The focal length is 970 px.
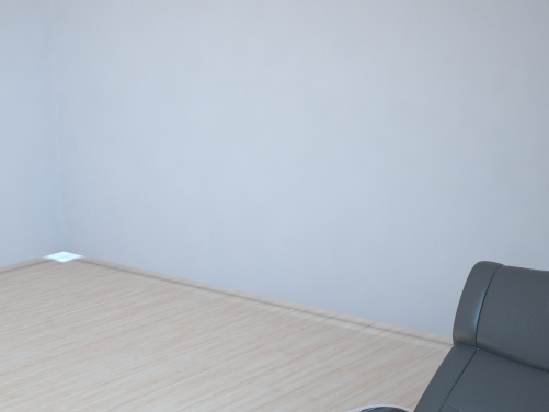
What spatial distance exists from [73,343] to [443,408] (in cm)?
285

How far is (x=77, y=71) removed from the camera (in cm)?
669

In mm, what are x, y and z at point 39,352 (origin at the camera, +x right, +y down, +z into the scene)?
(-1242, 779, 5073)

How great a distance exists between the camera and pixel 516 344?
9.61 feet

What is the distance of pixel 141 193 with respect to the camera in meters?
6.48

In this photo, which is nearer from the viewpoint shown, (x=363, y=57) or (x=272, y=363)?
(x=272, y=363)

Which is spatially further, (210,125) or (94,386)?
(210,125)

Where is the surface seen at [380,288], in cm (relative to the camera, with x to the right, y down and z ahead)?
(58, 45, 543)

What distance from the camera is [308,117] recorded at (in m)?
5.54

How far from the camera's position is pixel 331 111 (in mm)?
5439

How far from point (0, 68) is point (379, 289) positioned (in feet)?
9.82

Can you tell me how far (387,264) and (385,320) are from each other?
0.32m

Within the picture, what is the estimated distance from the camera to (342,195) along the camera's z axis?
549 centimetres

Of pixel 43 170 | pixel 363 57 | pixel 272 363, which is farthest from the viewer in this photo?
pixel 43 170

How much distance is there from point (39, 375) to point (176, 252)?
5.84 feet

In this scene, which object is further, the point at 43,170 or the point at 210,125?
the point at 43,170

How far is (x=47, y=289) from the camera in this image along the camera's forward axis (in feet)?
20.5

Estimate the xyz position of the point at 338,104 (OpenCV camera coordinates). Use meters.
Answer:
(0.34, -0.56, 5.41)

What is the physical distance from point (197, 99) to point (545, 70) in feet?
7.21

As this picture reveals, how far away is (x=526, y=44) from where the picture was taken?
15.4 ft

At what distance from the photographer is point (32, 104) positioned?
6723 millimetres

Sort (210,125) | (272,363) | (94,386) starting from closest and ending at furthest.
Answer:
(94,386) → (272,363) → (210,125)

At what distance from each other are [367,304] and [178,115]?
1.72 m
